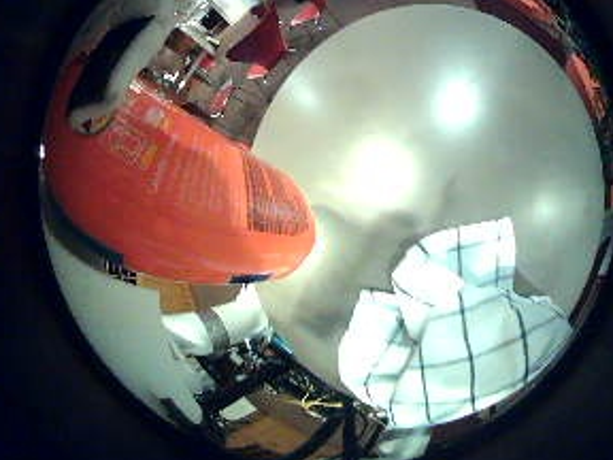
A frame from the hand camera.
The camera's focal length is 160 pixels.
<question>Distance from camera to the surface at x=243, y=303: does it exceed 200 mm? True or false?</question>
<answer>true</answer>
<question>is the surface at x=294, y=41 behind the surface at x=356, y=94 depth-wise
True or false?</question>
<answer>true</answer>
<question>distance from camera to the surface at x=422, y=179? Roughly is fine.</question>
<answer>169 mm</answer>
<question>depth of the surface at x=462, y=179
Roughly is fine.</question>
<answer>140 mm</answer>
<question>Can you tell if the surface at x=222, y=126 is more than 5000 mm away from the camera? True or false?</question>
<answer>false</answer>
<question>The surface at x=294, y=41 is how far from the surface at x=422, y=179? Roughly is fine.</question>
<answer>2929 mm</answer>
